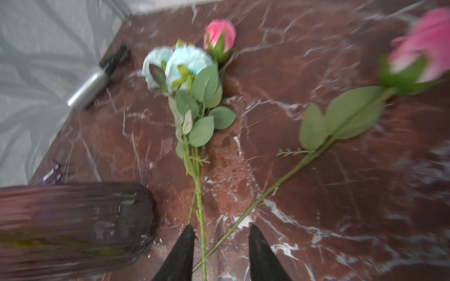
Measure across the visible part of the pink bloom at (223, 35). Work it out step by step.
Real size ≈ 5.0 cm
Opposite edges: (205, 33), (235, 37)
Size in pixels = √((235 − 205)² + (37 − 33)²) = 30 px
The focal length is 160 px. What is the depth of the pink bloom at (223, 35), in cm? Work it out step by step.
Depth = focal length × real size ÷ size in pixels = 160 × 5.0 ÷ 30 = 26.7 cm
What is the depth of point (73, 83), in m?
0.492
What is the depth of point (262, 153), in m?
0.207
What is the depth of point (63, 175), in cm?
36.2
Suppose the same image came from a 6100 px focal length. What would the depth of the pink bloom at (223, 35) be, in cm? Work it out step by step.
Depth = focal length × real size ÷ size in pixels = 6100 × 5.0 ÷ 30 = 1016.7 cm
